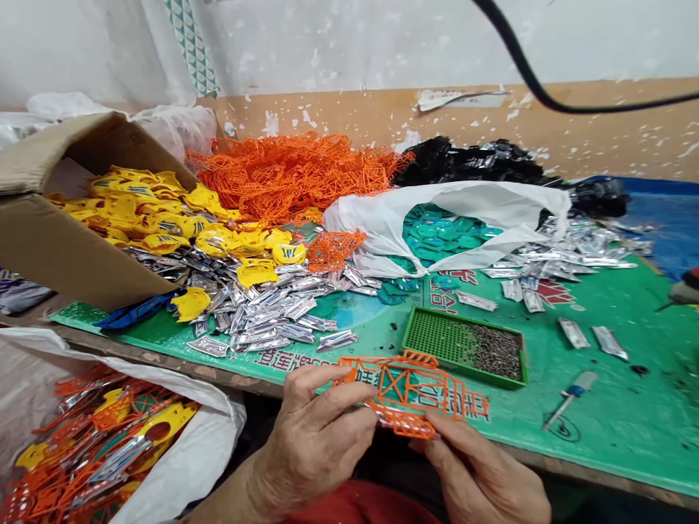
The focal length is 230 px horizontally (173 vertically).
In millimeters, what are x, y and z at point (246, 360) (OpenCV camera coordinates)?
(-142, 180, 299)

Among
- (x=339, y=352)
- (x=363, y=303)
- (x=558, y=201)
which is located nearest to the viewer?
(x=339, y=352)

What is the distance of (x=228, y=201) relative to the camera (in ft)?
1.883

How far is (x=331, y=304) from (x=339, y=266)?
109mm

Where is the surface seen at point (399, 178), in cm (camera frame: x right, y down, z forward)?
(12.9, -29.4, 64.0)

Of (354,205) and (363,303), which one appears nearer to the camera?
(363,303)

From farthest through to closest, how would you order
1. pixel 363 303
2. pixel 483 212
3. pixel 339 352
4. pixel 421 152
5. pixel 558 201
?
1. pixel 421 152
2. pixel 483 212
3. pixel 558 201
4. pixel 363 303
5. pixel 339 352

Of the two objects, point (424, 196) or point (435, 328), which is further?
point (424, 196)

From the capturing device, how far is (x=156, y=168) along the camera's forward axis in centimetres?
43.1

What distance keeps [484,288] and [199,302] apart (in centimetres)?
48.7

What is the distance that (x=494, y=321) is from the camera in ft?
1.237

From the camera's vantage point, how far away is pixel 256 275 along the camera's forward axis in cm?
38.9

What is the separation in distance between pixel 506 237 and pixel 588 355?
0.871 feet

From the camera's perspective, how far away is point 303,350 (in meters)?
0.317

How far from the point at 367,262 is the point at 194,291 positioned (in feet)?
1.027

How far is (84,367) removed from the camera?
1.237 feet

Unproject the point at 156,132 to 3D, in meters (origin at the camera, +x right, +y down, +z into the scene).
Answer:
(-0.405, -0.362, 0.444)

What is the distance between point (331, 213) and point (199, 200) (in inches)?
11.61

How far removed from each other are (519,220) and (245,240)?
550mm

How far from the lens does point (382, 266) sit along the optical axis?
1.424 feet

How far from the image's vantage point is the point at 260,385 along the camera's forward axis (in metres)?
0.265

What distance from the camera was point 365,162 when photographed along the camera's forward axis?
0.577 m

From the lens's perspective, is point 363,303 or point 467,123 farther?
point 467,123
